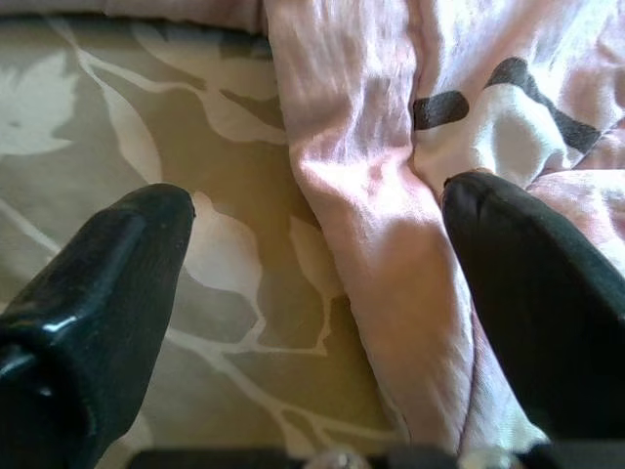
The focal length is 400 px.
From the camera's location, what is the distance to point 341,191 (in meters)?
0.108

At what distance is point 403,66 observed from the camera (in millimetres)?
112

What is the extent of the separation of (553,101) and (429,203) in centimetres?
5.1

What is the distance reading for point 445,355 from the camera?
0.091 metres

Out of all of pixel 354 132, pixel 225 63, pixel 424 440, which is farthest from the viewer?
pixel 225 63

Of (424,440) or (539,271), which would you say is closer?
(539,271)

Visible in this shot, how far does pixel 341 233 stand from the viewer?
107mm

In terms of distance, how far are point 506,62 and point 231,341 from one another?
11.4 centimetres

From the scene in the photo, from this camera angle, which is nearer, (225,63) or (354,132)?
(354,132)

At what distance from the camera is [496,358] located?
0.084m

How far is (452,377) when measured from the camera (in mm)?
90

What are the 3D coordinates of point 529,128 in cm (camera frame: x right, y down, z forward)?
(6.3, -2.9, 11.0)

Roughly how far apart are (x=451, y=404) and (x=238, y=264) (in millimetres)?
66

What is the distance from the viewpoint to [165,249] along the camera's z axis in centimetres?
7.9

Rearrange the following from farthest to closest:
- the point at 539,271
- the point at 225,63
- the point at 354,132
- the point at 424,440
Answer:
the point at 225,63, the point at 354,132, the point at 424,440, the point at 539,271

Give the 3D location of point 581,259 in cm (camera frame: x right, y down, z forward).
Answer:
(4.4, 0.4, 6.2)

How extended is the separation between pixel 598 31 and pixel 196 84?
131 millimetres

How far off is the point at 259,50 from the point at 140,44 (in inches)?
1.72

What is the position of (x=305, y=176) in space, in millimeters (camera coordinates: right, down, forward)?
(-1, -16, 112)

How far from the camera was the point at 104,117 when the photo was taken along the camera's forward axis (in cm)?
13.3

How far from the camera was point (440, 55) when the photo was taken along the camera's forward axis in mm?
114

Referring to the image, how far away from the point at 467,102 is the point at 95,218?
0.345 feet

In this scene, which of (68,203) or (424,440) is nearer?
(424,440)
